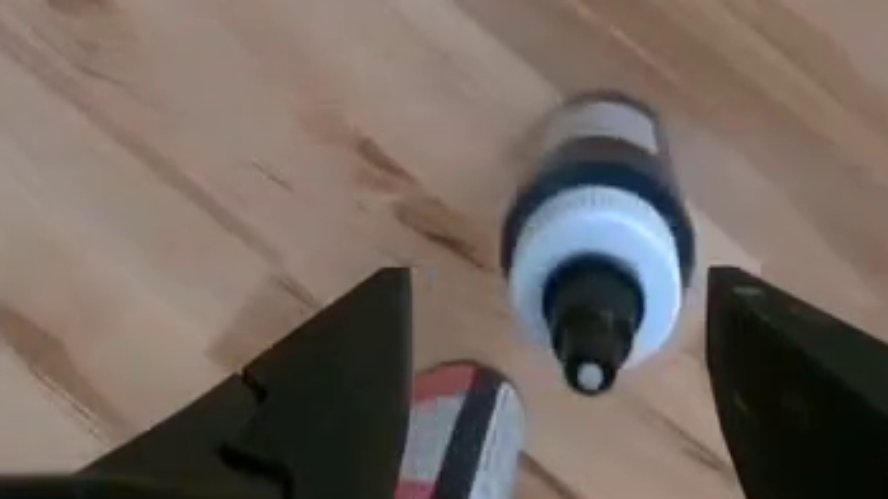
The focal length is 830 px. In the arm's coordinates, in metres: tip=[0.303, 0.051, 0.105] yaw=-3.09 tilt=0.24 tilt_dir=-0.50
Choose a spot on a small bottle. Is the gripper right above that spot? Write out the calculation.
Small bottle: pixel (596, 220)
Going straight down, the gripper lands at: (587, 246)
Error right in the image ≈ 0.001 m
Error up in the image ≈ 0.004 m
Image right, in the arm's axes = (cos(yaw), sin(yaw)) = (cos(-3.09), sin(-3.09)) = (-0.999, -0.052)
Image up, in the arm's axes = (-sin(yaw), cos(yaw)) = (0.052, -0.999)
Move = error right * image right + error up * image up = 0.001 * (-0.999, -0.052) + 0.004 * (0.052, -0.999) = (-0.001, -0.004) m
Target = tip + move = (0.303, 0.051) + (-0.001, -0.004) = (0.302, 0.047) m
Length of the move = sqrt((-0.001)^2 + (-0.004)^2) = 0.004 m
Lined up (within 0.02 m)? 0.004 < 0.02, so yes
